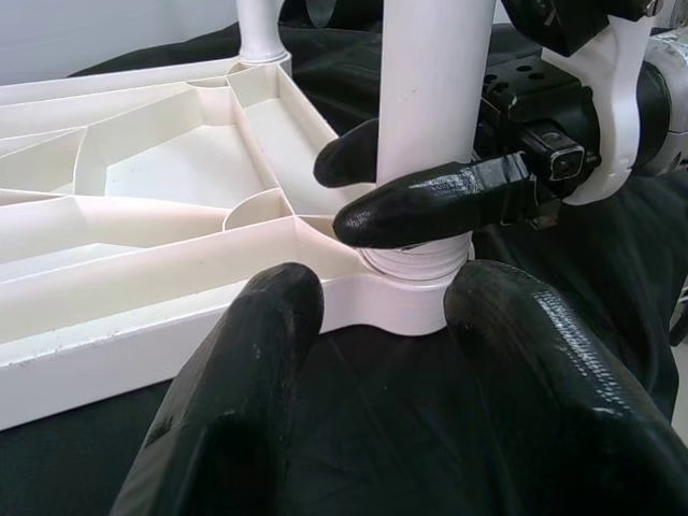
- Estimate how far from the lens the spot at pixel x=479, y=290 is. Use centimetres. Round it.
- about 8 centimetres
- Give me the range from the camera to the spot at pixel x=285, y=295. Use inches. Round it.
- about 3 inches
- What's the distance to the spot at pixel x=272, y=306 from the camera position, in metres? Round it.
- about 0.07 metres
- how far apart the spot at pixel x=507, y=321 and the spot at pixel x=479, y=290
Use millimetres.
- about 12 millimetres
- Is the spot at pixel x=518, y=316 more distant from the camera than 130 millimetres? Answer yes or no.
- no
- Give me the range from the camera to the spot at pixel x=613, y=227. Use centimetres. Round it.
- about 10 centimetres
